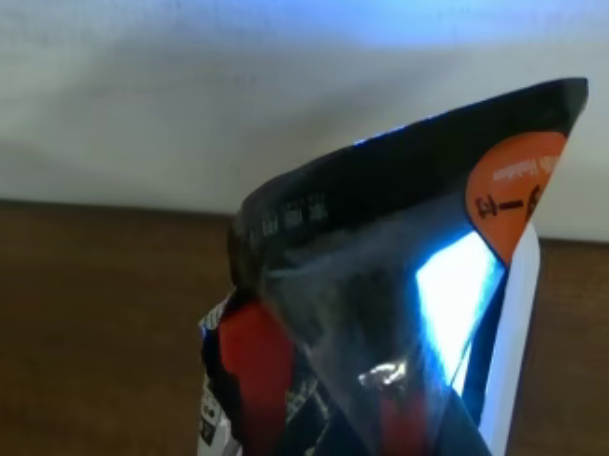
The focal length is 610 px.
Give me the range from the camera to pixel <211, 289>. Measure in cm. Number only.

29.7

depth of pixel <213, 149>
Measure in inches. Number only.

10.6

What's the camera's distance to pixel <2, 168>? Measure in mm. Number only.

345

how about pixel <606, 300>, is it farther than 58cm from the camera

no

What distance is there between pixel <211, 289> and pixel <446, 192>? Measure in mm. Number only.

224

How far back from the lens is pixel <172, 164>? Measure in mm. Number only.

290

